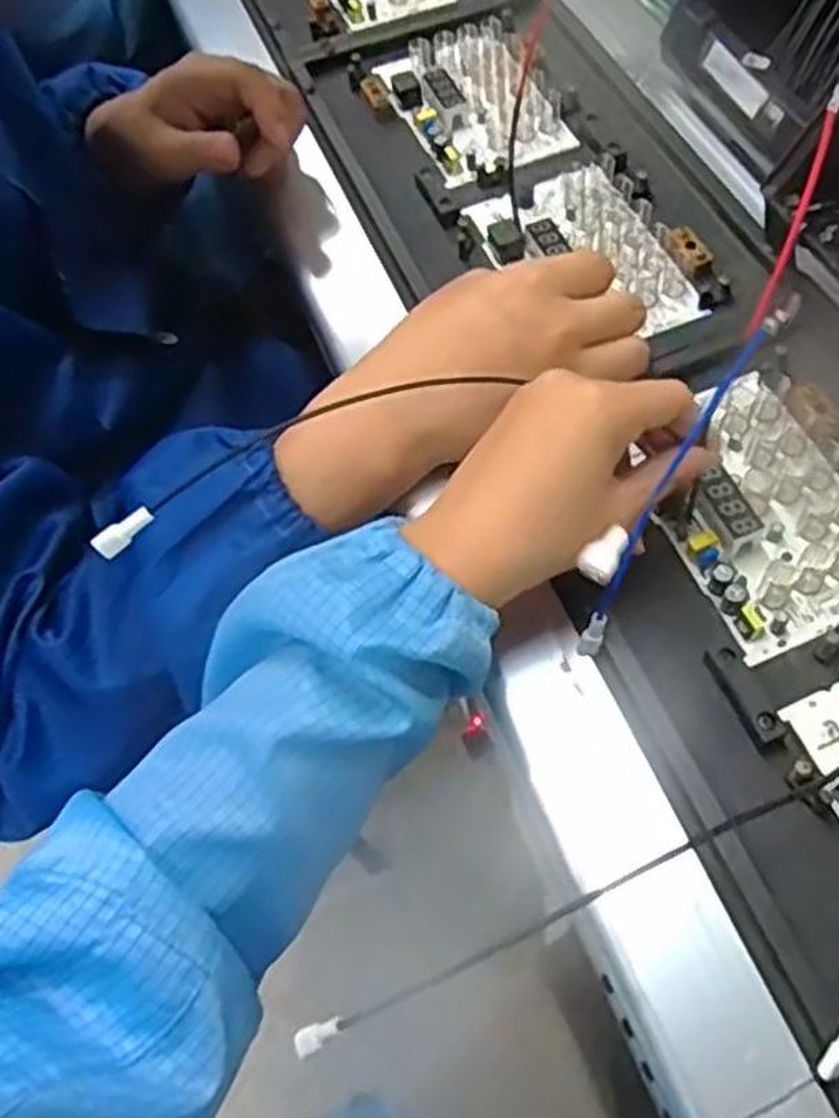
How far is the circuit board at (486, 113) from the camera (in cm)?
60.5
